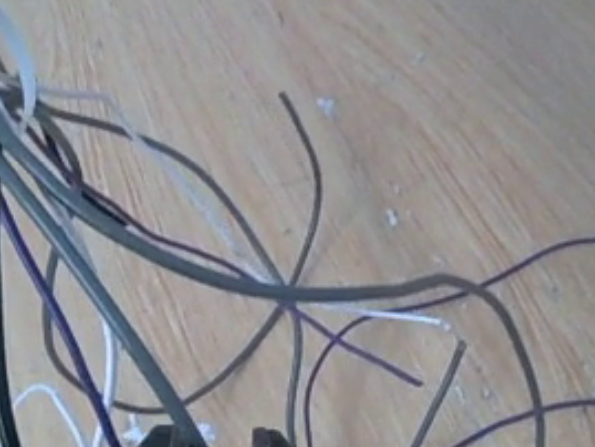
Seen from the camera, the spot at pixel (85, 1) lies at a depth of 47.7 cm.
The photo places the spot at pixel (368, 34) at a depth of 40.3 cm.
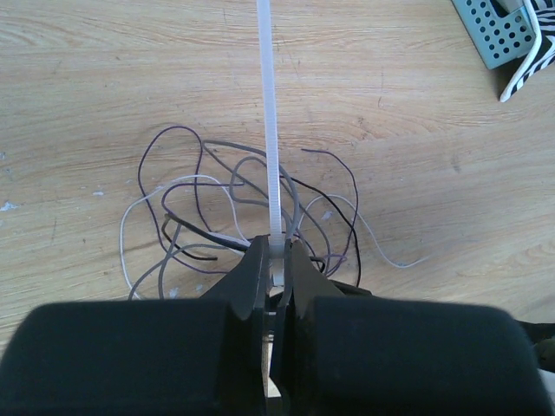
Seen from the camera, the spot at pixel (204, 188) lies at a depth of 33.7 cm.
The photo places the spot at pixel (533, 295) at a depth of 50.1 cm.
